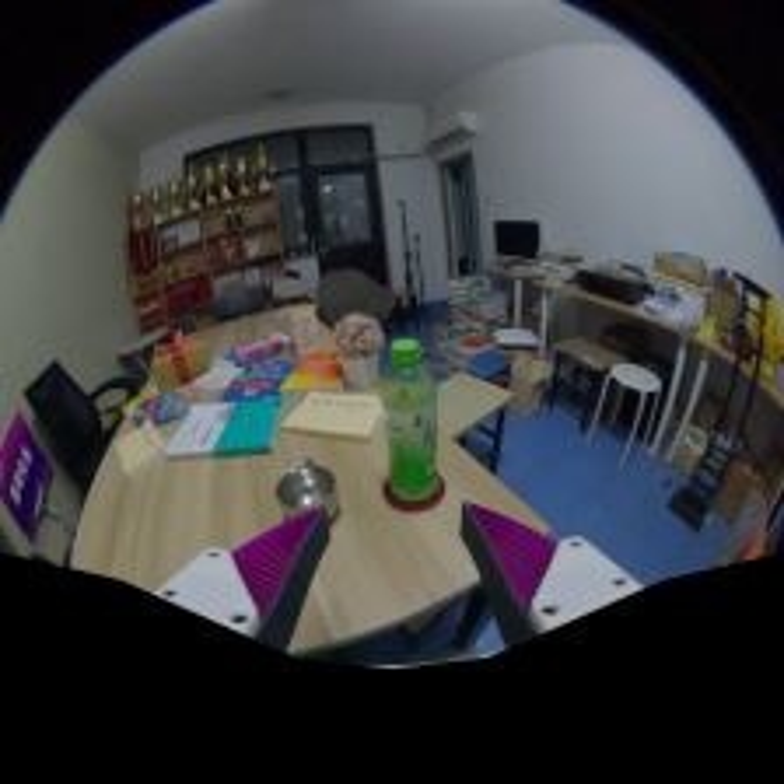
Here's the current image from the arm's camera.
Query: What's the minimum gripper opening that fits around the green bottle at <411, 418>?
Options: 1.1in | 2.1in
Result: 2.1in
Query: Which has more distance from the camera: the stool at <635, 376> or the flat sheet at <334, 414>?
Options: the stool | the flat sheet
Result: the stool
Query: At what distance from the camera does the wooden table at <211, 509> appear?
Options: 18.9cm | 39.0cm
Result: 39.0cm
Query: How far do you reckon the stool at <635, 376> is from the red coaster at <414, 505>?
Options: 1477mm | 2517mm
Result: 1477mm
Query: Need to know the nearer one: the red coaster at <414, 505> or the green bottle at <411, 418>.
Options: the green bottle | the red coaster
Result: the green bottle
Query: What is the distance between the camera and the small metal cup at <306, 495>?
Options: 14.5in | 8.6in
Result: 14.5in
